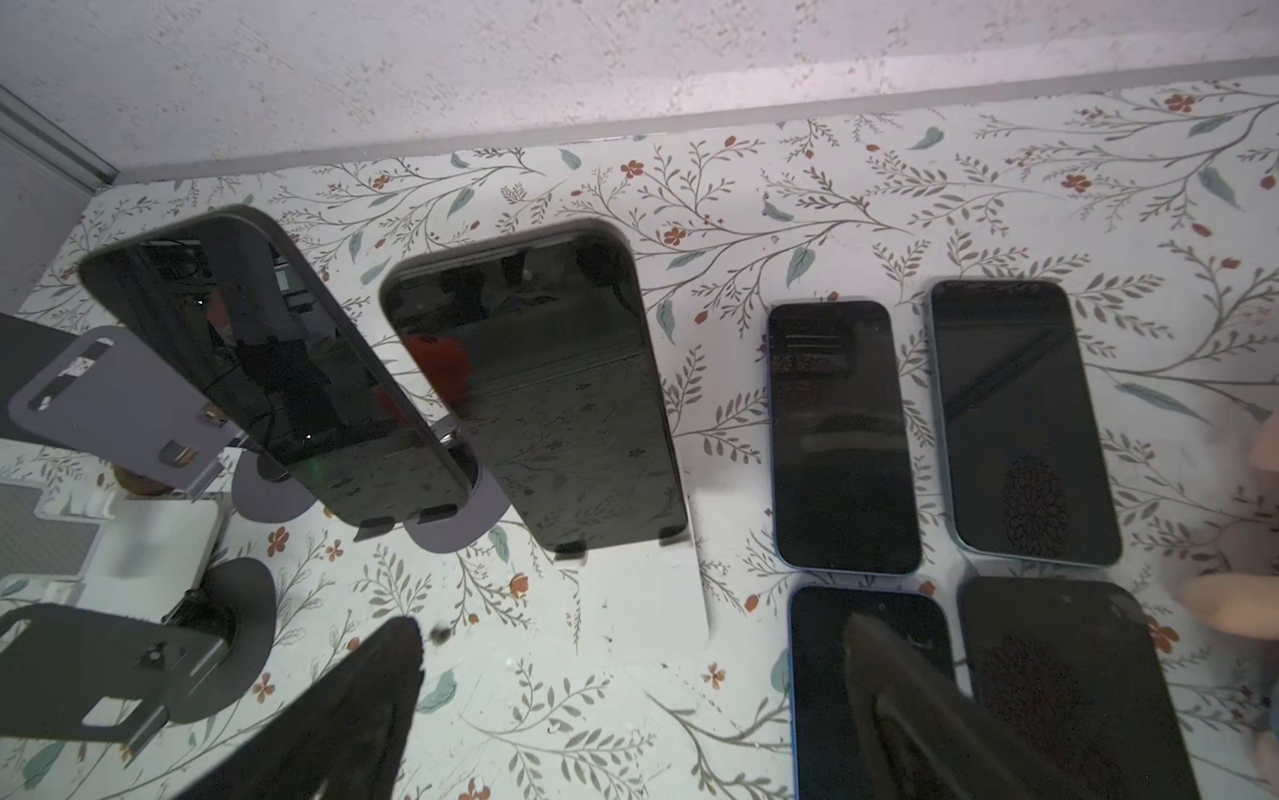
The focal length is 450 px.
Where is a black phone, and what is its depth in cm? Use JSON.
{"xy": [846, 523], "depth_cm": 23.3}
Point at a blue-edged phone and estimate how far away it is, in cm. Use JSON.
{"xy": [819, 715], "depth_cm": 20.4}
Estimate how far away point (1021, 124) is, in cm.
31.2
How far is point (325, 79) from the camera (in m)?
0.414
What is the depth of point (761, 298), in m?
0.299
